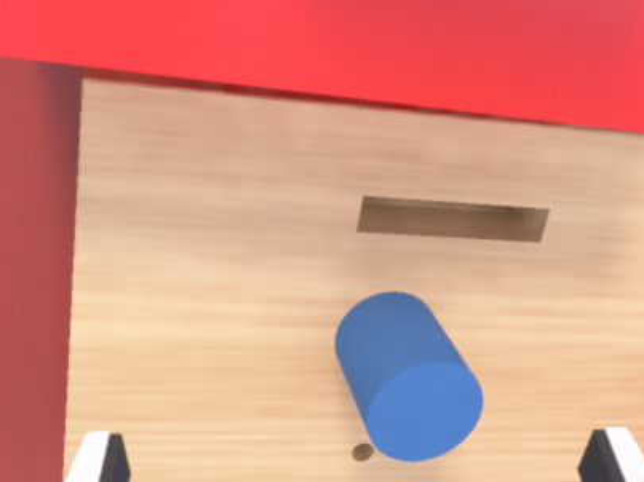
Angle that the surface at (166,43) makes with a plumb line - 90°
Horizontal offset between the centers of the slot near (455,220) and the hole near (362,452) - 0.068 m
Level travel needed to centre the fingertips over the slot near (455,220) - 0.040 m
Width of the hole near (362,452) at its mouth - 0.006 m
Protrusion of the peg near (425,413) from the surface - 0.028 m
